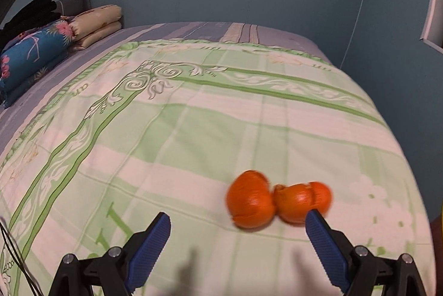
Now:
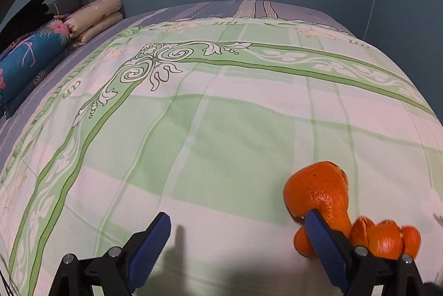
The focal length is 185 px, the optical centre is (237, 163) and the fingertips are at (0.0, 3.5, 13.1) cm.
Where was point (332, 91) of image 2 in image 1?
[281, 105]
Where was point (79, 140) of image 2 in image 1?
[91, 128]
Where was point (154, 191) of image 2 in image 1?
[149, 160]
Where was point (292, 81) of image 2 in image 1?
[251, 97]
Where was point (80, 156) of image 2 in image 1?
[92, 139]
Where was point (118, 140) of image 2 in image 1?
[124, 130]
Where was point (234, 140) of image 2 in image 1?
[203, 133]
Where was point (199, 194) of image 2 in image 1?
[177, 162]
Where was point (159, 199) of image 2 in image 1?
[151, 165]
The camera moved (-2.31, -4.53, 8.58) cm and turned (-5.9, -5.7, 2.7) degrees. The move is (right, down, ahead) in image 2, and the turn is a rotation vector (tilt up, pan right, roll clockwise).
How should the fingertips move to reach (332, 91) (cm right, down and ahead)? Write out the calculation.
Match in image 1: (281, 105)
Lens distortion: too large to triangulate
Estimated depth ≈ 21.5 cm
Right of the camera ≈ 13.0 cm
Down from the camera ≈ -9.7 cm
From the fingertips = (right, down, depth) − fingertips = (13.0, -9.7, 21.5) − (0.0, 3.5, 13.1) = (13.0, -13.2, 8.4) cm
Is that point where the fingertips would close? no
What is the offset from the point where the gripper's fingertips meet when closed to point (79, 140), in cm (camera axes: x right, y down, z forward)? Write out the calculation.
Match in image 1: (91, 128)
Lens distortion: large, but it has little effect on this depth
Without the rotation = (91, 128) rotated by (5.9, 5.7, -2.7) degrees = (114, 117)
Disparity in x = 114 − 79 = 35 px
Pixels from centre = 114 − 237 = -123 px
Depth = (focal length × move right − pixels from centre × move ahead) ÷ disparity = (185 × (-2.31) − (-123) × 8.58) ÷ 35 = (-427.35 − (-1055.34)) ÷ 35 = 627.99 ÷ 35 = 17.9 cm
Right of the camera ≈ -21.3 cm
Down from the camera ≈ -3.1 cm
From the fingertips = (right, down, depth) − fingertips = (-21.3, -3.1, 17.9) − (0.0, 3.5, 13.1) = (-21.3, -6.6, 4.8) cm
Is that point where the fingertips would close? no
